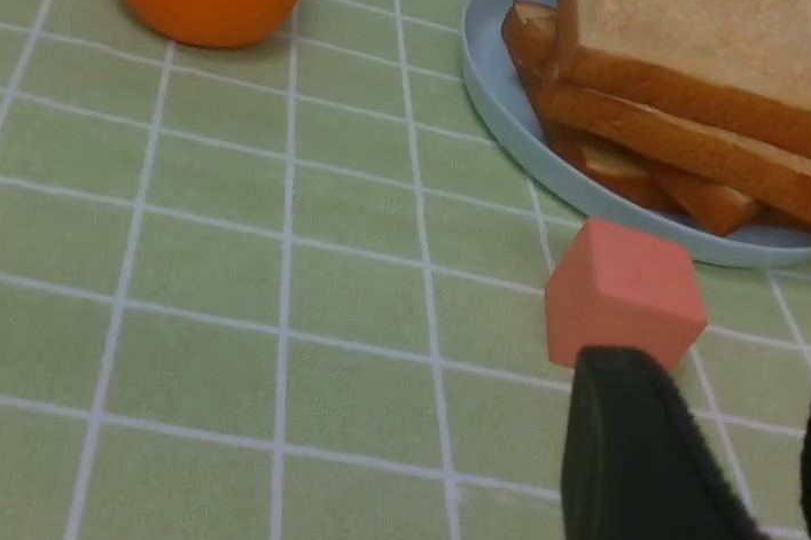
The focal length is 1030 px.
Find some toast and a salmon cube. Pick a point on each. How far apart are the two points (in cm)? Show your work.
Toast: pixel (696, 47), depth ~ 37.0 cm
Salmon cube: pixel (621, 295), depth ~ 29.6 cm
Offset across the image ~ 9.2 cm
Depth offset = 37.0 - 29.6 = 7.4 cm
Distance = sqrt(offset across the image**2 + depth offset**2) = sqrt(9.2**2 + 7.4**2) = 11.8 cm
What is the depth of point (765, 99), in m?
0.357
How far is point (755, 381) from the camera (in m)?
0.336
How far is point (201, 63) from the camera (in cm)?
38.5
